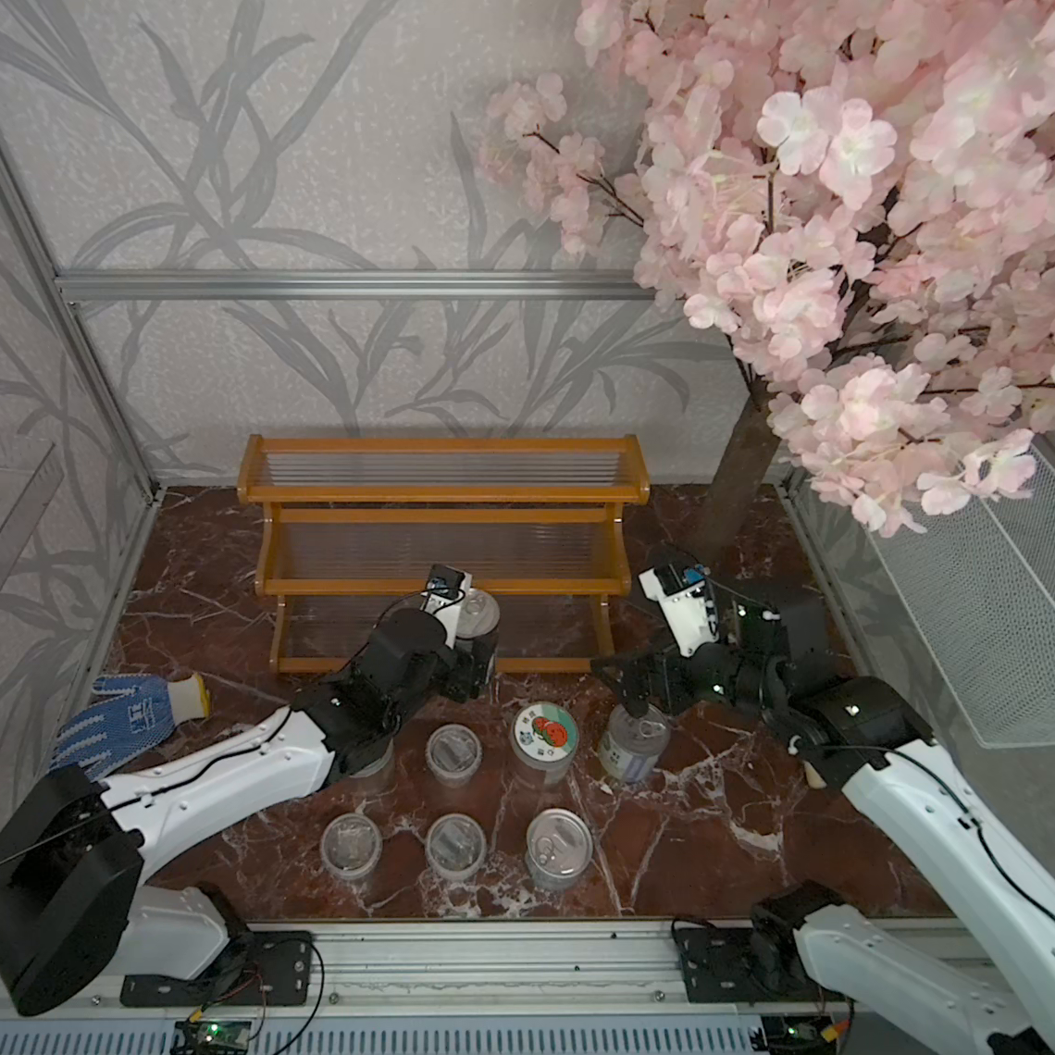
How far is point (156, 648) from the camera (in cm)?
101.9
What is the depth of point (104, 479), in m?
1.154
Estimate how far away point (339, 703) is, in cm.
62.2
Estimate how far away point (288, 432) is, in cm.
119.4
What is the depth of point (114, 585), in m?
1.150
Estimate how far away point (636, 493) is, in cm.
81.3
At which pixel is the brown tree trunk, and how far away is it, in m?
(726, 510), 0.915 m
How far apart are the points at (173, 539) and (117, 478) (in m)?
0.158
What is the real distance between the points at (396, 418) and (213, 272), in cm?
36.5
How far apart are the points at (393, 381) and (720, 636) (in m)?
0.663
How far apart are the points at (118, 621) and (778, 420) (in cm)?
95.3
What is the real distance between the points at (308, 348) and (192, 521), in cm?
36.7
